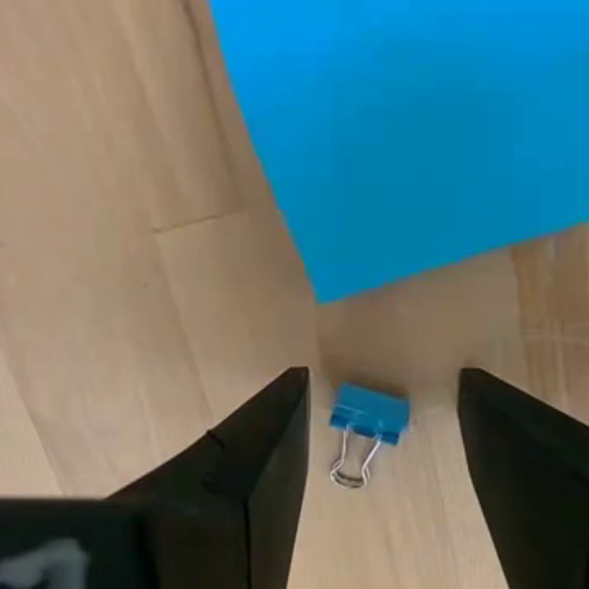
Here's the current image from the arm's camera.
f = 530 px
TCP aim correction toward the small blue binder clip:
left by 0.2 cm / down by 0.4 cm
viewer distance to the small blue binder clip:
10.7 cm
